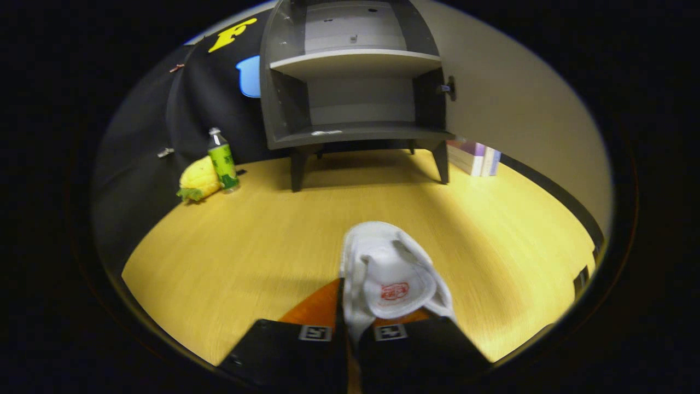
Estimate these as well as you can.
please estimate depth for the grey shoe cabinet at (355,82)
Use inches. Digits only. 17.0
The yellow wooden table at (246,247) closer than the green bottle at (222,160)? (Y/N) Y
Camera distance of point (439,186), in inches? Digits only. 14.3
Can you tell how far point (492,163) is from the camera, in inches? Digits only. 15.3
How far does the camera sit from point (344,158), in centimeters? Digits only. 58.0
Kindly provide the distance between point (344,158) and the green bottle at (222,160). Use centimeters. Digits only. 38.3
